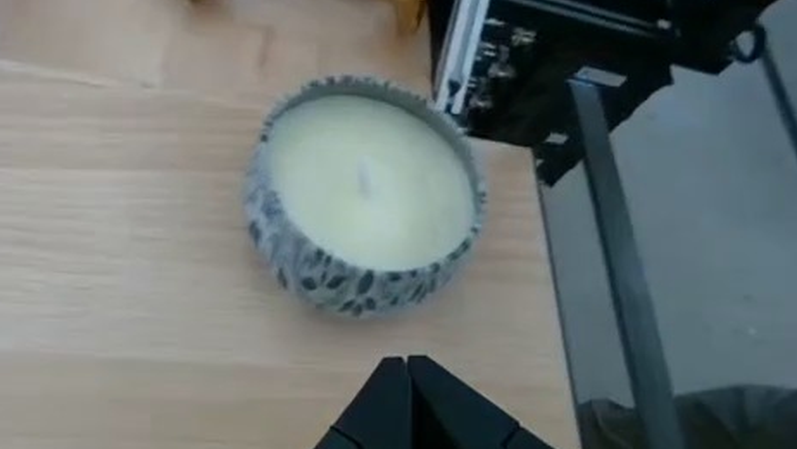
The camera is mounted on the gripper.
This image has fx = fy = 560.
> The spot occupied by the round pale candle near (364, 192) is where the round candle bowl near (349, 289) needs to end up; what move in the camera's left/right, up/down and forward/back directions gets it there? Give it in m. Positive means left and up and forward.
-0.004, 0.024, 0.006
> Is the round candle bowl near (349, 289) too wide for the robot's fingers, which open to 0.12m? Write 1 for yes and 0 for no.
0
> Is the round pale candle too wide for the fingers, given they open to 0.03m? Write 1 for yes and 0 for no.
1
